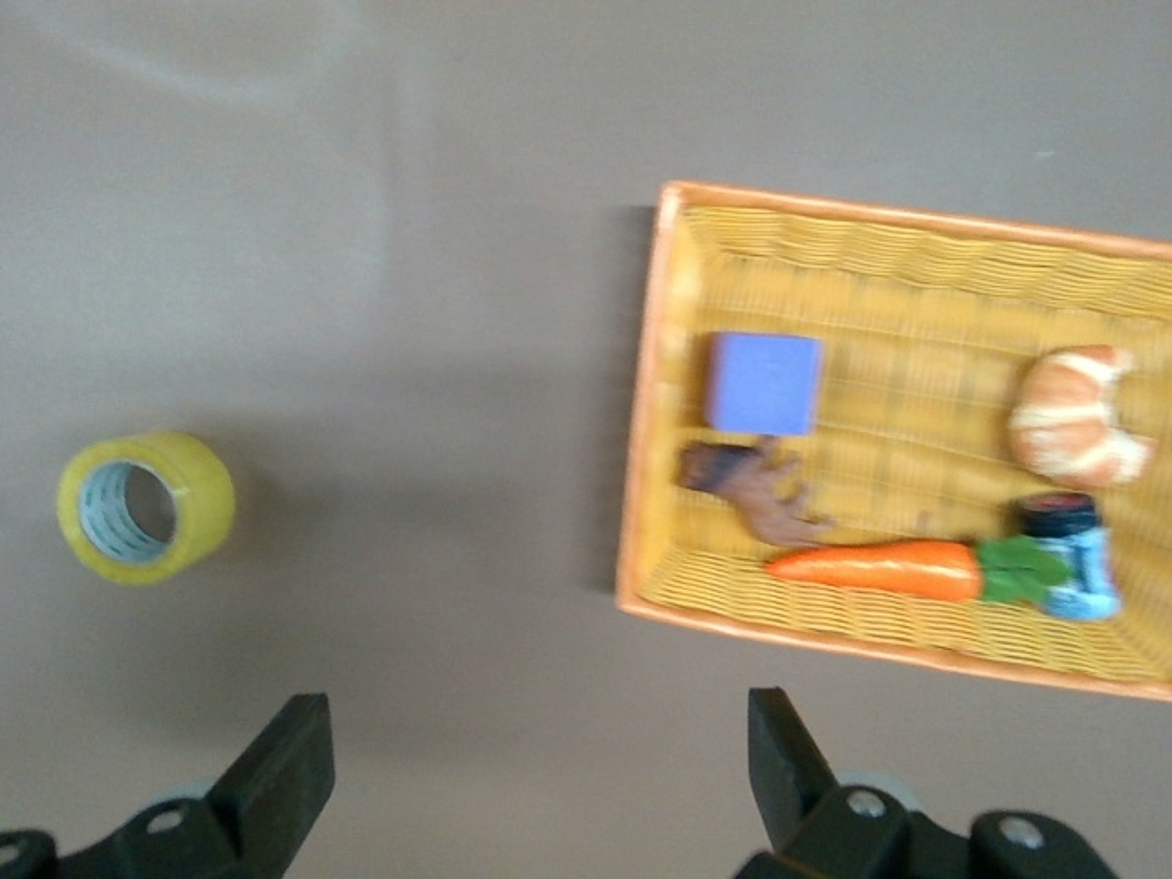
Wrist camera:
Turn this picture upside down. Is the carrot at (929,568) then on the left or right of the brown toy animal at (738,475)?
Answer:
left
From the camera's own point of view, is the yellow tray at (929,310) toward its left or right?
Answer:
right
Which half of the frame is the worse place to drop a tool that must not touch the purple cube at (762,379), right or left?
Answer:
right
Suppose this picture is shown in a mirrored, selfie-style preview. Does the brown toy animal at (738,475) appear on the left or right side of the carrot at (929,568)?
Answer:
right
For the longest reach from an image edge to the yellow tray at (929,310), should the arm enter from the right or left edge?
Answer:
left
